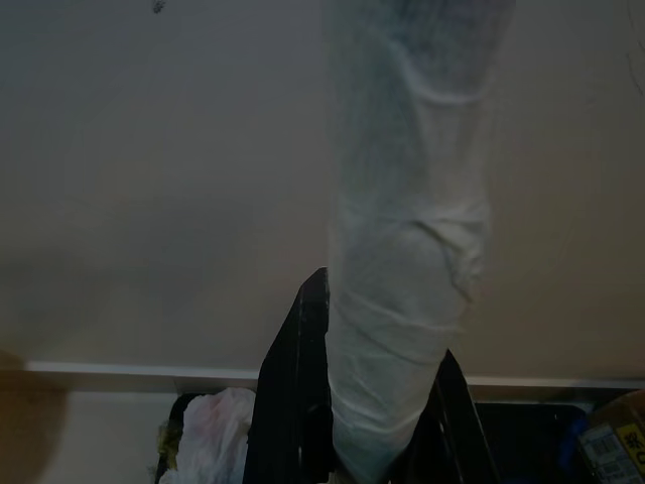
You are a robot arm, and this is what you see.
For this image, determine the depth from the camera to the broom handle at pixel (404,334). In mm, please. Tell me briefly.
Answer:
Approximately 59 mm.
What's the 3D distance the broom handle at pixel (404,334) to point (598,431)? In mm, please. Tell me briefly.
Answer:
That's roughly 943 mm.
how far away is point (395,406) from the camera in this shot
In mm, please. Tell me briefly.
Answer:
62 mm.
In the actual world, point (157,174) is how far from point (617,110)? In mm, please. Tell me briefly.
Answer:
416 mm
